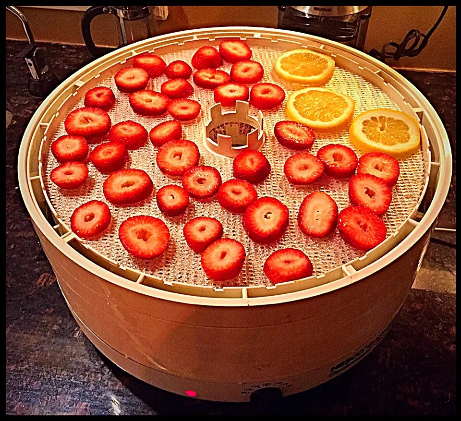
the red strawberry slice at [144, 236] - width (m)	0.037
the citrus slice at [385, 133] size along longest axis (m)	0.060
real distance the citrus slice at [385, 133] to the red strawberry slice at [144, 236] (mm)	221
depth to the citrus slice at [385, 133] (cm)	62.9
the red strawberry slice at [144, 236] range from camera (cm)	56.2
